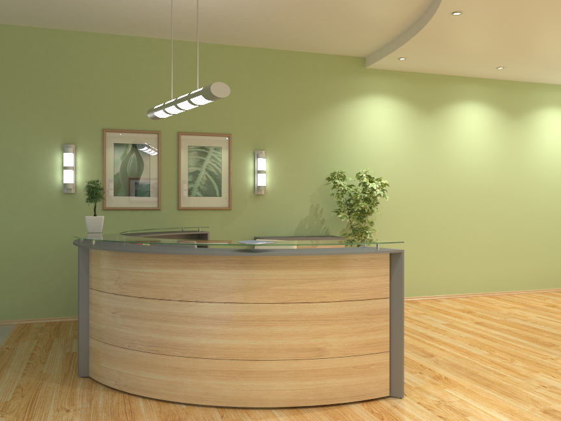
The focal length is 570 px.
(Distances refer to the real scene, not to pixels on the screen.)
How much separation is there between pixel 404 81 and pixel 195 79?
3.05 m

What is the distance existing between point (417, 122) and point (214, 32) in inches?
128

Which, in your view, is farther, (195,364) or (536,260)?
(536,260)

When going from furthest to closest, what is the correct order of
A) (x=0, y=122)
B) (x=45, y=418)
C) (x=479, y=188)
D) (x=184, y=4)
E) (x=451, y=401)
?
1. (x=479, y=188)
2. (x=0, y=122)
3. (x=184, y=4)
4. (x=451, y=401)
5. (x=45, y=418)

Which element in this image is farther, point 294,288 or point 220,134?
point 220,134

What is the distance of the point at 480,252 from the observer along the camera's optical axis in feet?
28.7

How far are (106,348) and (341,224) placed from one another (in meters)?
4.30

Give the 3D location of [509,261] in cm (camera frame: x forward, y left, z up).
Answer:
(890, -359, -81)

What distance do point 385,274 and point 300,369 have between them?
0.90 metres

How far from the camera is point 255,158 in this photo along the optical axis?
764cm

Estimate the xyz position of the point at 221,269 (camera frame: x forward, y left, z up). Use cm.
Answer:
(396, 40, -41)

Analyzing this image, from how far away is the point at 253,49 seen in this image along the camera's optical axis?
764cm

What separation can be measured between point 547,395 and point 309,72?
5170 mm

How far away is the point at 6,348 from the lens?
224 inches

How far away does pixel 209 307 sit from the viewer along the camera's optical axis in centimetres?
398

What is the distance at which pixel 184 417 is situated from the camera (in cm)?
382

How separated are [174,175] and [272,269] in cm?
376

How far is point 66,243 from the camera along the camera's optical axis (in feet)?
22.9

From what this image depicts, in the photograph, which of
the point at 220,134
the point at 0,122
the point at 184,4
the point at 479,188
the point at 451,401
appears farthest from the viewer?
the point at 479,188

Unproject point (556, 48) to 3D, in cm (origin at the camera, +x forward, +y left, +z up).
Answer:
(705, -344, 202)

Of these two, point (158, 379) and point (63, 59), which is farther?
point (63, 59)

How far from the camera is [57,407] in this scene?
402 cm

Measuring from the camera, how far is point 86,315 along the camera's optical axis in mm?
4700
